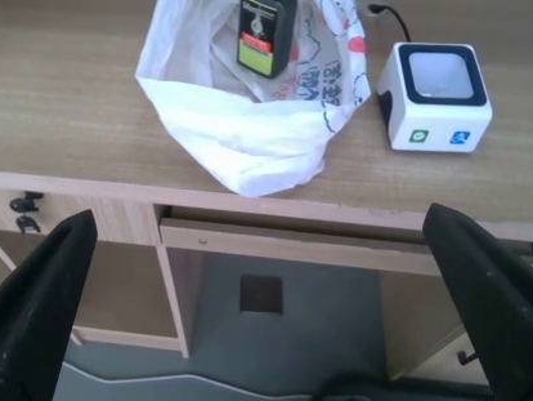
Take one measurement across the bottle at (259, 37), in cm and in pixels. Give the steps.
Physical size ≈ 6.7 cm
Opposite edges: (238, 36), (292, 40)
Size in pixels = √((292 − 238)² + (40 − 36)²) = 54 px
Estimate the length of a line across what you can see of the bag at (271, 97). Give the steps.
Physical size ≈ 22.7 cm
Opposite edges: (148, 97), (366, 97)
Size in pixels = 366 − 148 = 218 px
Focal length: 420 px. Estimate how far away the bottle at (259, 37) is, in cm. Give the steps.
Distance from the camera = focal length × physical size / size in pixels = 420 × 6.7 / 54 = 52.1 cm
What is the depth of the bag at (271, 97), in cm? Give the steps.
Distance from the camera = focal length × physical size / size in pixels = 420 × 22.7 / 218 = 43.7 cm
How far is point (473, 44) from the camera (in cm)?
60.6
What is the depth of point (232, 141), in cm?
41.3
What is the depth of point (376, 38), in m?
0.612
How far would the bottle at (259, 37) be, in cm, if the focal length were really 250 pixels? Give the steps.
Distance from the camera = focal length × physical size / size in pixels = 250 × 6.7 / 54 = 31.0 cm
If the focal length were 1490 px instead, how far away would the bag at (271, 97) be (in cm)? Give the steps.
Distance from the camera = focal length × physical size / size in pixels = 1490 × 22.7 / 218 = 155.2 cm
